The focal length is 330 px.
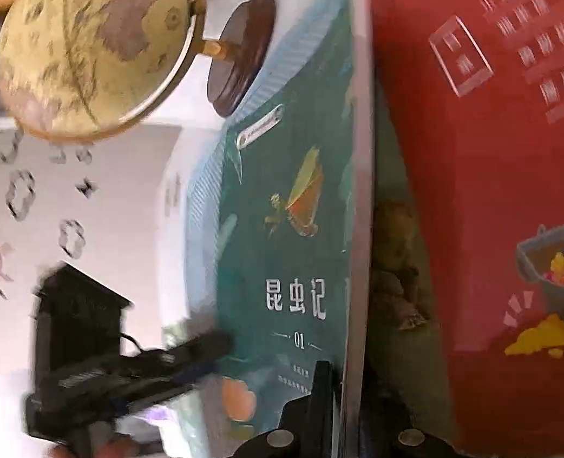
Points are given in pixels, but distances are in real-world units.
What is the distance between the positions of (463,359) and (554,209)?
0.056m

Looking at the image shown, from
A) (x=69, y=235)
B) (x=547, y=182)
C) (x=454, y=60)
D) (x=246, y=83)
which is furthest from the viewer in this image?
(x=69, y=235)

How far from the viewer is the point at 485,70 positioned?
0.277ft

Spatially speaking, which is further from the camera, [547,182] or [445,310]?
[445,310]

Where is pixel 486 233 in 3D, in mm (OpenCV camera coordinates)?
(60, 0, 87)

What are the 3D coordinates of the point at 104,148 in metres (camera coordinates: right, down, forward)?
(-0.927, -0.441, 1.533)

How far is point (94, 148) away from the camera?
151.4cm

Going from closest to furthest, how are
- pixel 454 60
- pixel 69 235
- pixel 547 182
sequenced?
pixel 547 182 → pixel 454 60 → pixel 69 235

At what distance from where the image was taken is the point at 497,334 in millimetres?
81

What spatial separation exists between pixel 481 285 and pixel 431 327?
25 millimetres

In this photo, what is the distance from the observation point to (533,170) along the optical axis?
0.238 ft

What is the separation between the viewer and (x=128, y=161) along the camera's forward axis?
1.559 meters

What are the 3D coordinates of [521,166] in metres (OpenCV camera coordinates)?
(0.066, -0.021, 0.076)

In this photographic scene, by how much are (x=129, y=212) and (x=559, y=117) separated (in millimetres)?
1646

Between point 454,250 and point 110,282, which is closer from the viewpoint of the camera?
point 454,250

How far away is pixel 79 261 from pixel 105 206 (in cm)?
28.3

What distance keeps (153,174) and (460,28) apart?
1667 mm

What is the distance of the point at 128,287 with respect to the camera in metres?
1.394

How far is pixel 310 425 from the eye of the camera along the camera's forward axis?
76 mm

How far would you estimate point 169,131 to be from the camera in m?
1.662

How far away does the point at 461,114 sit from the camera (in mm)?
94

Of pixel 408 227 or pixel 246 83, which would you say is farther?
pixel 246 83

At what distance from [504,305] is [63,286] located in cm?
31.1
